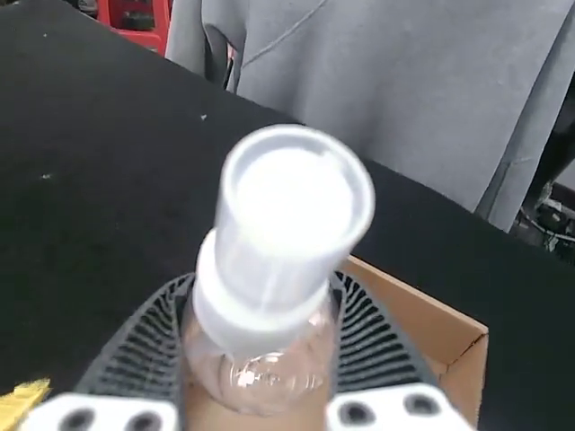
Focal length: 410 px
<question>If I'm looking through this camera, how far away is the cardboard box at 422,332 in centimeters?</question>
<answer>29.4</answer>
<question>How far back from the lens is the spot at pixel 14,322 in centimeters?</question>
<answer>26.5</answer>
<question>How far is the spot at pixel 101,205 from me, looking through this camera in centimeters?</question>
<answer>33.7</answer>
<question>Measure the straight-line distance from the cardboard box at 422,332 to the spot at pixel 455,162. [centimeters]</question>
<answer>29.8</answer>
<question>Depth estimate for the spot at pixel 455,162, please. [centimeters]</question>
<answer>52.2</answer>
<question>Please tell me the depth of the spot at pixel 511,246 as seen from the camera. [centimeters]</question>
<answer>38.0</answer>
